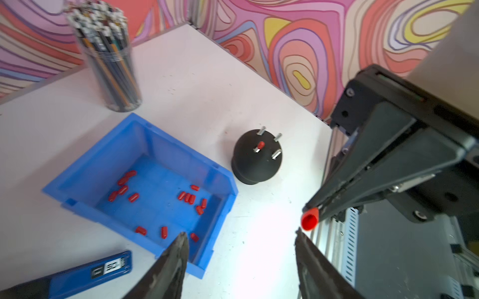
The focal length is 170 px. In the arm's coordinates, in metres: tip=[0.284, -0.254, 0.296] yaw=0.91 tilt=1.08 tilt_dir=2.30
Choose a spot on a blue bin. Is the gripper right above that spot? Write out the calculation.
Blue bin: at (137, 146)
Going straight down, the gripper lands at: (191, 257)
Offset right in the picture ≈ -0.141 m
Offset up in the picture ≈ 0.178 m
Picture right, in the arm's axes = (cos(yaw), sin(yaw)) = (cos(0.91), sin(0.91)) = (0.614, 0.790)
Picture up, in the arm's axes = (-sin(yaw), cos(yaw)) = (-0.790, 0.614)
Move = offset right × picture right + offset up × picture up = -0.141 × (0.614, 0.790) + 0.178 × (-0.790, 0.614) = (-0.227, -0.002) m
New position = tip + move = (0.284, -0.254) + (-0.227, -0.002) = (0.057, -0.256) m
Length of the move = √((-0.227)² + (-0.002)²) = 0.227 m
Lined up (within 0.02 m)? 0.227 ≥ 0.02, so no
